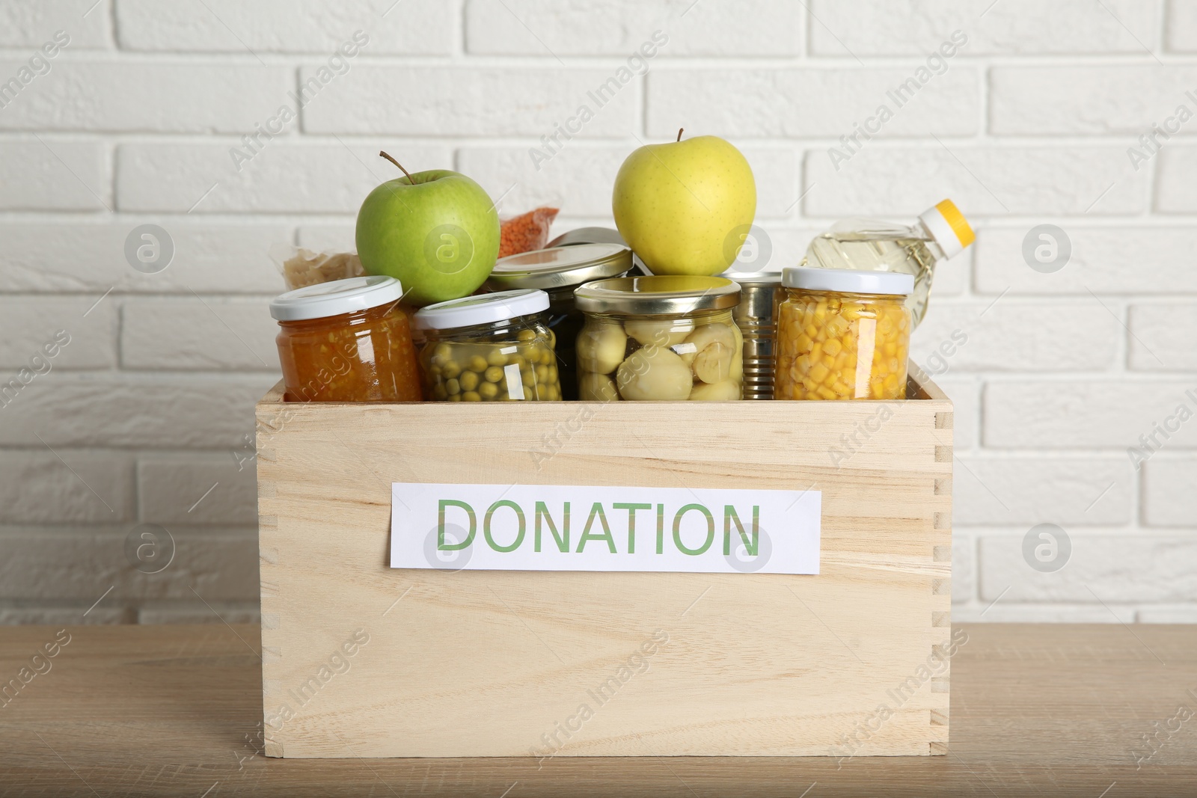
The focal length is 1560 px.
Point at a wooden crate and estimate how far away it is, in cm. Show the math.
Location: (598, 624)
Endpoints: (262, 586), (947, 586)
Size in pixels = 947 - 262 = 685 px
Real size ≈ 34.9 cm
Depth = focal length * real size / size in pixels = 1560 * 34.9 / 685 = 79.5 cm
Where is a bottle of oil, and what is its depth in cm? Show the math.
Location: (895, 247)
Endpoints: (807, 253), (972, 241)
Size in pixels = sqrt((972 - 807)^2 + (253 - 241)^2) = 165 px
Real size ≈ 9.8 cm
Depth = focal length * real size / size in pixels = 1560 * 9.8 / 165 = 92.7 cm
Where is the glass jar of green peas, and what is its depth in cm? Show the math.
Location: (488, 348)
Endpoints: (420, 348), (553, 349)
Size in pixels = sqrt((553 - 420)^2 + (349 - 348)^2) = 133 px
Real size ≈ 6.9 cm
Depth = focal length * real size / size in pixels = 1560 * 6.9 / 133 = 80.9 cm
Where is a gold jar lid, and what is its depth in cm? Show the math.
Location: (657, 295)
Endpoints: (574, 297), (739, 292)
Size in pixels = sqrt((739 - 574)^2 + (297 - 292)^2) = 165 px
Real size ≈ 8.5 cm
Depth = focal length * real size / size in pixels = 1560 * 8.5 / 165 = 80.4 cm
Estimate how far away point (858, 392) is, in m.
0.799
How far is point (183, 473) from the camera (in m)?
1.185
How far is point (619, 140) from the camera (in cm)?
114.2
